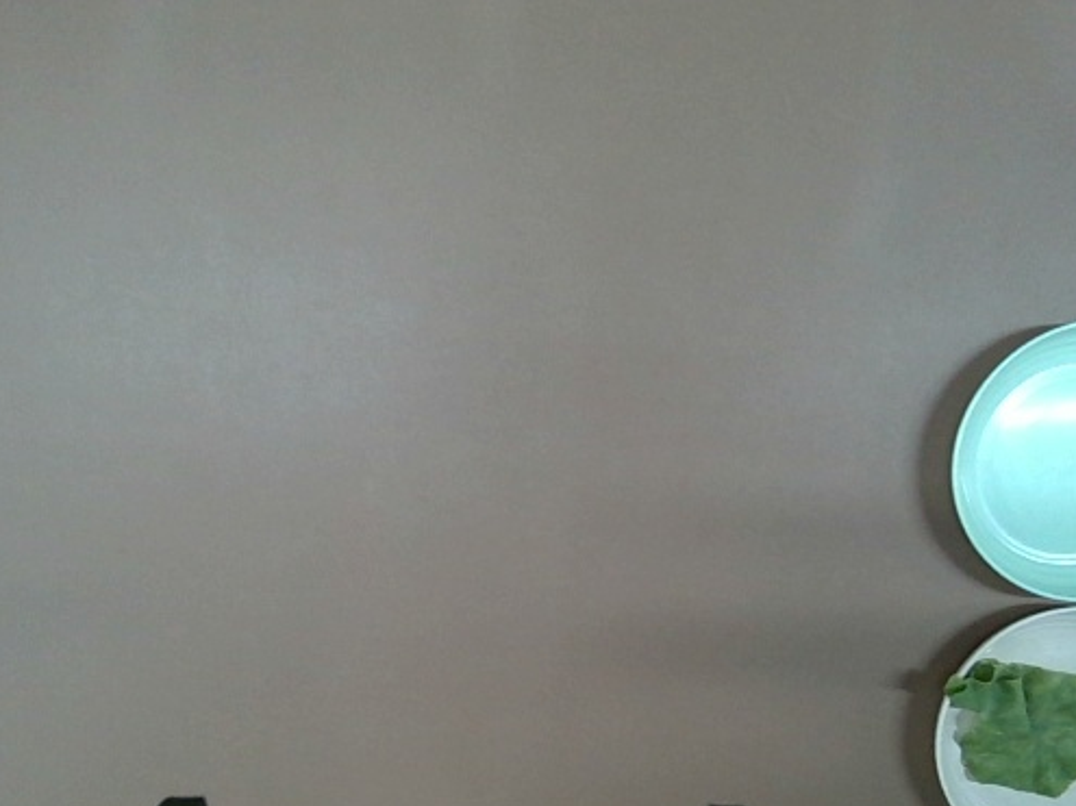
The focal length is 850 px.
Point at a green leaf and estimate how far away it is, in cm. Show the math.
Location: (1042, 731)
Edges: (1015, 789), (1039, 668)
Size in pixels = sqrt((1039 - 1015)**2 + (789 - 668)**2) = 123 px
Real size ~ 9.4 cm
Distance = focal length * real size / size in pixels = 850 * 9.4 / 123 = 65.0 cm
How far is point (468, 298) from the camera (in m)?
0.594
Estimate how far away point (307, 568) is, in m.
0.620
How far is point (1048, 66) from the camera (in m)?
0.567
